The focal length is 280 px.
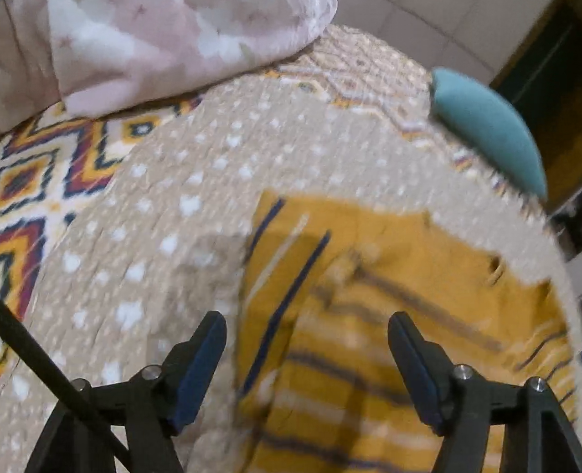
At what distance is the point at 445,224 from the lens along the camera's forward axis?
31.8cm

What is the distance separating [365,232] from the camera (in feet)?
0.78

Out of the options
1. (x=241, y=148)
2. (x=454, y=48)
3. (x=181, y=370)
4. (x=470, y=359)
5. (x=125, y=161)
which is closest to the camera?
(x=181, y=370)

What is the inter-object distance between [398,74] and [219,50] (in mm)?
671

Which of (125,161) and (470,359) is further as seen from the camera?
(125,161)

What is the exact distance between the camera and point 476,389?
5.7 centimetres

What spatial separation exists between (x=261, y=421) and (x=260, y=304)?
0.234 ft

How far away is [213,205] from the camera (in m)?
0.21

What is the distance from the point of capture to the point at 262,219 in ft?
0.67

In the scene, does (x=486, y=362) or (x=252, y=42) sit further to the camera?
(x=252, y=42)

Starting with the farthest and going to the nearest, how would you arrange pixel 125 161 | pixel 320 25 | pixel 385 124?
1. pixel 320 25
2. pixel 385 124
3. pixel 125 161

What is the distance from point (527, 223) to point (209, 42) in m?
0.69

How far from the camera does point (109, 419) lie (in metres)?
0.06

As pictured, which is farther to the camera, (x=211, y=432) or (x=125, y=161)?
(x=125, y=161)

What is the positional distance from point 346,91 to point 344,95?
0.02 m

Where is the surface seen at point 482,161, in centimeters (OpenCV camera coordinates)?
(46.7, -18.7, 55.4)

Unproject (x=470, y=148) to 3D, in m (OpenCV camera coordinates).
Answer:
(0.441, -0.223, 0.568)

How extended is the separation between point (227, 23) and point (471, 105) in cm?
57.6

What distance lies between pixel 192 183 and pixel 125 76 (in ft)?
0.44

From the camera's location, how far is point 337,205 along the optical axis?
24.2cm

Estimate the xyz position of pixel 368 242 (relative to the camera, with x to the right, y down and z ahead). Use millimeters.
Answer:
(65, 5, 230)

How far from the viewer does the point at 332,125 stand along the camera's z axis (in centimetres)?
35.3

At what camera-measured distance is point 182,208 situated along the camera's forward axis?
20.2 cm
